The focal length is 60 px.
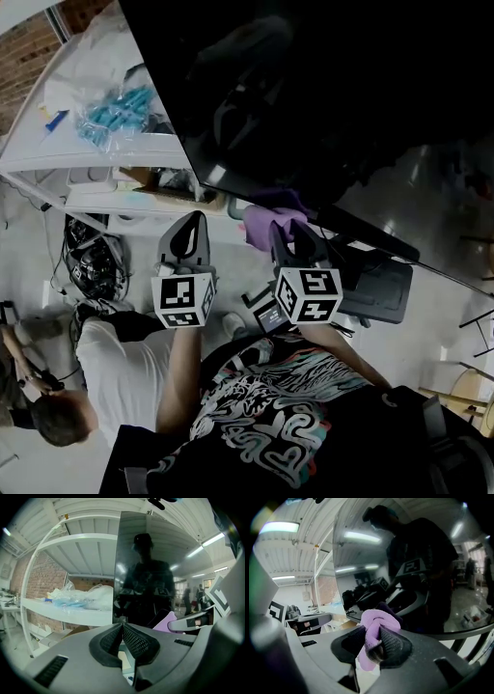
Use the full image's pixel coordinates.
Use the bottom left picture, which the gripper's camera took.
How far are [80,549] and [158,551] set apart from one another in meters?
0.530

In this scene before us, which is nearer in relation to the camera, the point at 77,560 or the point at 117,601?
the point at 117,601

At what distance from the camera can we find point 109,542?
11.76 inches

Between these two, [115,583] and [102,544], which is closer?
[115,583]

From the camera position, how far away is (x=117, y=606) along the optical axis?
166 millimetres

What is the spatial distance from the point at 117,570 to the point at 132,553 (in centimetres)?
7.9

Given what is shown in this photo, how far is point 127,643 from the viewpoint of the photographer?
83mm

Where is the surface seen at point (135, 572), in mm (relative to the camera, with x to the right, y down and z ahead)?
(43, -65, 164)

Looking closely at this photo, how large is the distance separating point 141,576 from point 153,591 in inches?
2.32

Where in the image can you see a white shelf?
(76, 613)

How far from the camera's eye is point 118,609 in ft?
0.543

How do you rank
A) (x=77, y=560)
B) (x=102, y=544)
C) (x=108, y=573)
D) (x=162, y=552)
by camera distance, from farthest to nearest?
(x=108, y=573) > (x=77, y=560) > (x=102, y=544) > (x=162, y=552)

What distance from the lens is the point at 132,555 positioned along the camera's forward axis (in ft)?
0.534

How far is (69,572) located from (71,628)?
0.899 m

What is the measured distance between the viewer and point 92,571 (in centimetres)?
73.6

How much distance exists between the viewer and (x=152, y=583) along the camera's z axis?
0.168 metres

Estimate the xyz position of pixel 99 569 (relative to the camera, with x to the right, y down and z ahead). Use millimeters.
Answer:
(-279, -321, 677)

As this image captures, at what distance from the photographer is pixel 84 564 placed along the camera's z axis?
1.758 ft
